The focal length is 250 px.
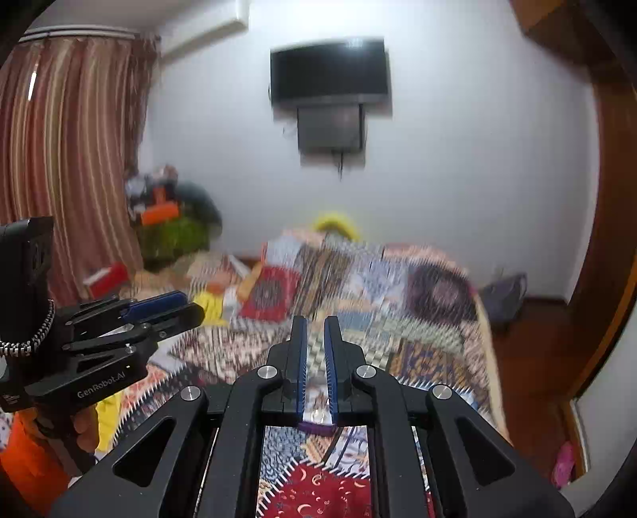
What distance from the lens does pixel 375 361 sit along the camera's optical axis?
42.5 cm

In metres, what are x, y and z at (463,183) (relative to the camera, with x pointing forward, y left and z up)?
(1.251, -0.945, 0.494)

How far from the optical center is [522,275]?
117.3 centimetres

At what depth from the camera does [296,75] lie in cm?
119.8

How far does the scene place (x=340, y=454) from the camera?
25.5 centimetres

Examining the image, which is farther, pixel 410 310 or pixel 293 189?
pixel 293 189

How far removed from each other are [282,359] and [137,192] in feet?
6.827

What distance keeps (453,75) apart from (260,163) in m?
1.438

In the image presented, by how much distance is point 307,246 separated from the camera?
2.903 ft

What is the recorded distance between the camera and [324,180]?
1.522 m

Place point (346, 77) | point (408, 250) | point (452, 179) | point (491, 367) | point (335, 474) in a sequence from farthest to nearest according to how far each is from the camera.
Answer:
1. point (452, 179)
2. point (346, 77)
3. point (408, 250)
4. point (491, 367)
5. point (335, 474)

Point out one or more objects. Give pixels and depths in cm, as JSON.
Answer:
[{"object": "box", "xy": [315, 421], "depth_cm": 29.3}]

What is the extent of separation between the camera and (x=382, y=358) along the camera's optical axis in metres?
0.430

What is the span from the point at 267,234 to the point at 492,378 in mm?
1649

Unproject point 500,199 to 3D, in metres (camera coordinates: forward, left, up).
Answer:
(1.196, -1.218, 0.409)

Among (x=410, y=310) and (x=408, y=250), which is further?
(x=408, y=250)

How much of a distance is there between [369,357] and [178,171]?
6.818 feet

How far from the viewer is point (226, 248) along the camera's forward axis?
196.9cm
